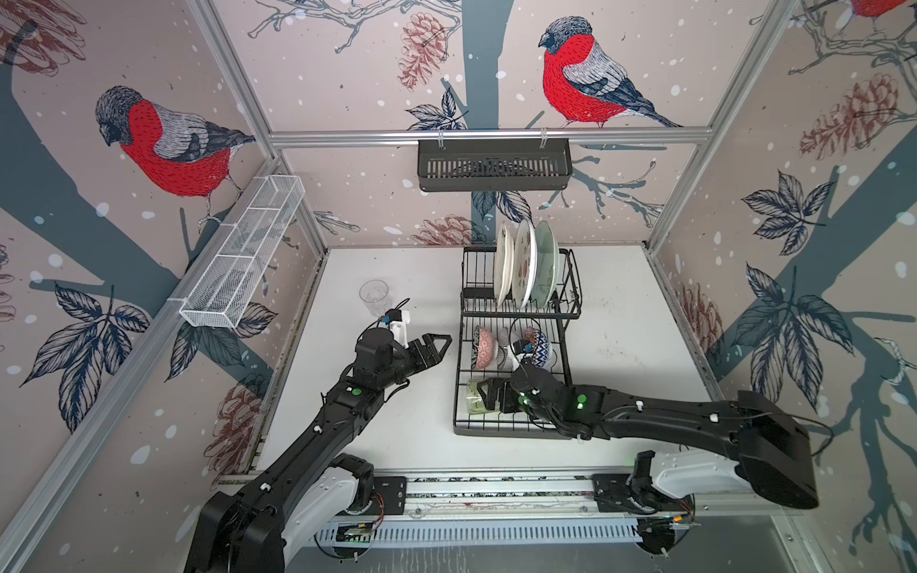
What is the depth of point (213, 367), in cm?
77.6
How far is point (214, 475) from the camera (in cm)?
75.9
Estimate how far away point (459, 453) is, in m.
0.821
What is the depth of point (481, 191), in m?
1.124
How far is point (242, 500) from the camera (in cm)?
42.0
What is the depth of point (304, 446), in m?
0.494
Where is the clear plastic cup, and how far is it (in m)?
(376, 294), 1.067 m
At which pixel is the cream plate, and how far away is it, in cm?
(503, 265), 69.4 cm
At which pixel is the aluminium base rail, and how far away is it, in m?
(457, 509), 0.734 m
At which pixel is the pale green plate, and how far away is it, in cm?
(546, 279), 71.1 cm
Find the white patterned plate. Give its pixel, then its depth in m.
(526, 282), 0.691 m
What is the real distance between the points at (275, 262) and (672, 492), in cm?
109.3
